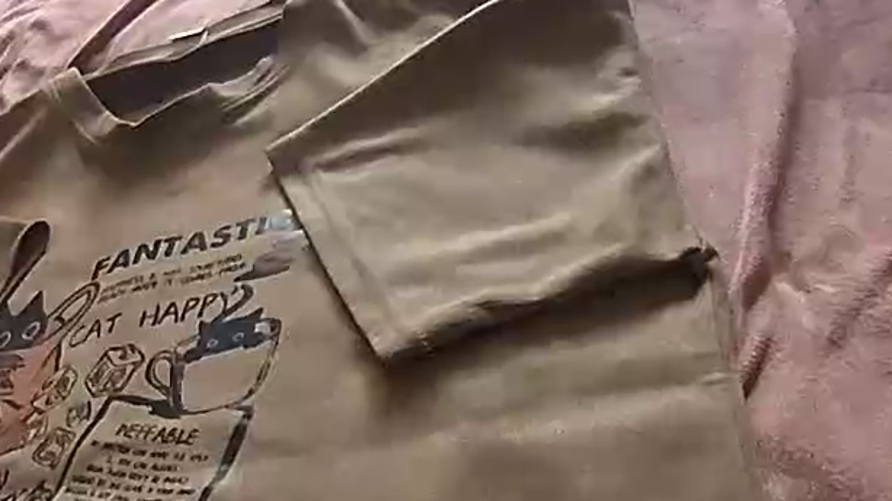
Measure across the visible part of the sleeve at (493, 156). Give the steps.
Real size ≈ 16.8 cm
Endpoints: (299, 219), (649, 106)
Apparent size = √((649 − 299)² + (219 − 106)²) = 368 px
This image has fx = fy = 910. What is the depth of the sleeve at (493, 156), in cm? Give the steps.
Depth = focal length × real size / apparent size = 910 × 16.8 / 368 = 41.5 cm
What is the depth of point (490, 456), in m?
0.31
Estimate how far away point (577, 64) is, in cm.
43.0
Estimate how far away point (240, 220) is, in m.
0.41
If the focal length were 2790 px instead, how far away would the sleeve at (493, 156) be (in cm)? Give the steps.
Depth = focal length × real size / apparent size = 2790 × 16.8 / 368 = 127.4 cm
